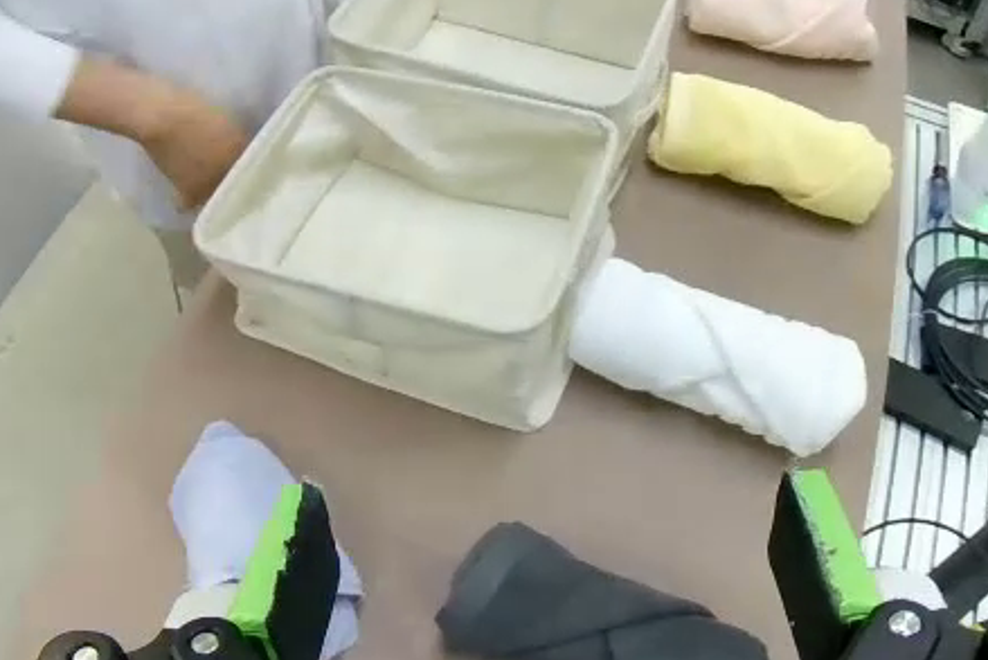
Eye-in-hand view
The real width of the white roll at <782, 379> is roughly 8.5 cm.
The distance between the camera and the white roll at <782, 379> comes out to 57.3 cm.
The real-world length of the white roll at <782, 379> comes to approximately 22.2 cm.
